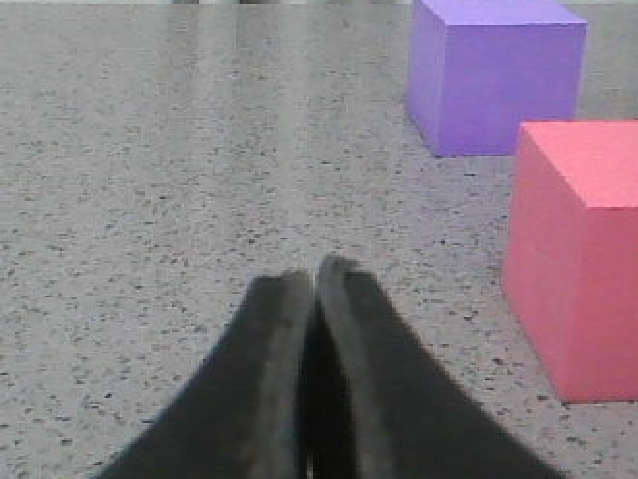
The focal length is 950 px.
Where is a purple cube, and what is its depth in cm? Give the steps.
Position in the image: (495, 56)
Endpoints: (408, 73), (579, 73)
Span in pixels = 579 − 408 = 171 px
Real span ≈ 7.8 cm
Depth = focal length × real span / span in pixels = 950 × 7.8 / 171 = 43.3 cm
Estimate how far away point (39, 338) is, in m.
0.28
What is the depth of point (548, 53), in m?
0.40
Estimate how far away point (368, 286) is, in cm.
10.9
